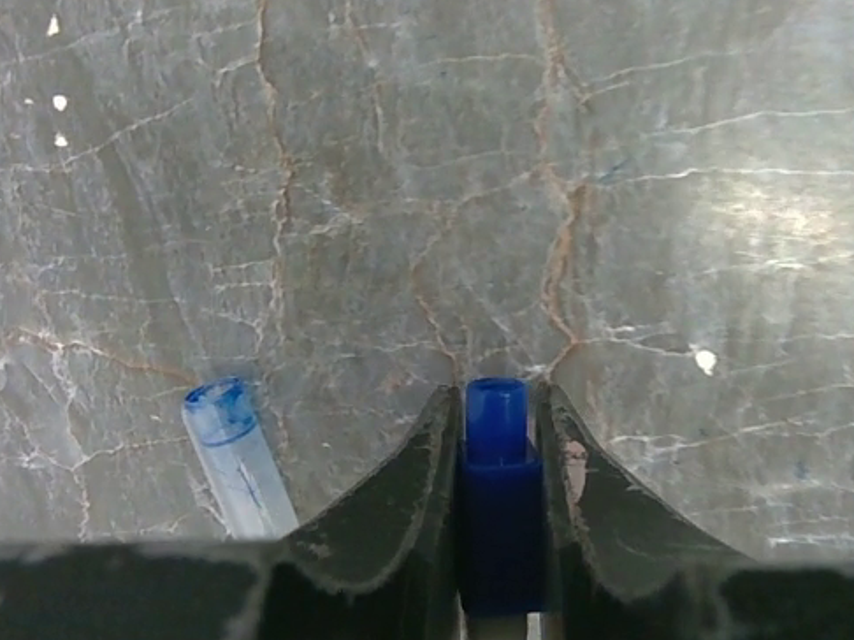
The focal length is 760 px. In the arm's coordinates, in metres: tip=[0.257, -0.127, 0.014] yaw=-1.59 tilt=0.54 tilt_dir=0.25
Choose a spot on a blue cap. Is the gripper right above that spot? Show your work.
Blue cap: at (482, 435)
Going straight down, the gripper lands at: (506, 390)
Error right in the picture ≈ 0.004 m
Error up in the picture ≈ 0.013 m, after correcting for the viewing angle (in raw pixels, the point is below the landing spot)
Picture right, in the arm's axes = (cos(yaw), sin(yaw)) = (cos(-1.59), sin(-1.59)) = (-0.019, -1.000)
Picture up, in the arm's axes = (-sin(yaw), cos(yaw)) = (1.000, -0.019)
Move = error right * picture right + error up * picture up = 0.004 * (-0.019, -1.000) + 0.013 * (1.000, -0.019) = (0.013, -0.004) m
Goal = tip + move = (0.257, -0.127) + (0.013, -0.004) = (0.270, -0.131) m
Length of the move = sqrt(0.013^2 + (-0.004)^2) = 0.014 m
Lined up (within 0.02 m)? 0.014 < 0.02, so yes
